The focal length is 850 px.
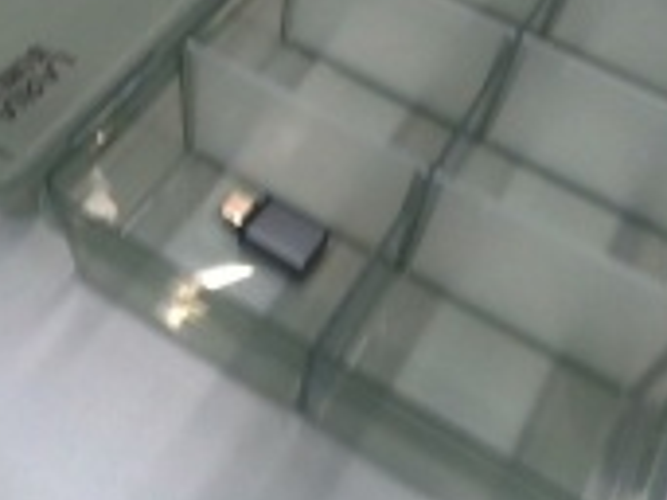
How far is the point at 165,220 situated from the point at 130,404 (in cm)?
4.7

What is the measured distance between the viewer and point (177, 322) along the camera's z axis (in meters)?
0.19

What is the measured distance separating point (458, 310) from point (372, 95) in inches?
2.72

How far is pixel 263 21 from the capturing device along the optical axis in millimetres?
241

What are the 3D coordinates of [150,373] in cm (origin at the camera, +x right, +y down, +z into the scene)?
(-4.2, 2.8, 19.4)

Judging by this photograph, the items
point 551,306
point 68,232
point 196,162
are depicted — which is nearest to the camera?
point 68,232

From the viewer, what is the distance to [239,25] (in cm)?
24.1

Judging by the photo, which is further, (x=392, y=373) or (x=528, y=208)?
(x=528, y=208)

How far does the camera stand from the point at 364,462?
0.626 ft

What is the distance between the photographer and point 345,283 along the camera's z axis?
210mm

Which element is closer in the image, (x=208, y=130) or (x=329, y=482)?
(x=329, y=482)

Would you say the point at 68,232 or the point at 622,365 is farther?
the point at 622,365

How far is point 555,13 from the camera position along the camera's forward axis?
24.9 centimetres

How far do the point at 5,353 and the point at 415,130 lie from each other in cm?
12.2

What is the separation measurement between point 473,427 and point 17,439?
0.10 meters

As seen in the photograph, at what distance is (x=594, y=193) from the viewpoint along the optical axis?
0.751 ft

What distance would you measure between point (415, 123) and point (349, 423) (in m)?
0.09

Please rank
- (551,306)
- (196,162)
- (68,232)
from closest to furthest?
(68,232), (551,306), (196,162)

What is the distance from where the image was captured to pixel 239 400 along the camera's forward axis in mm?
194

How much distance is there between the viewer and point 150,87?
0.19m

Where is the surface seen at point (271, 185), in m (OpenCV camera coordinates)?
(-0.016, -0.017, 0.215)

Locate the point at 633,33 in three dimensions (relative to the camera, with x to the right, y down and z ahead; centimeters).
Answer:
(8.6, -6.2, 24.3)

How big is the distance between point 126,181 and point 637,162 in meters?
0.13
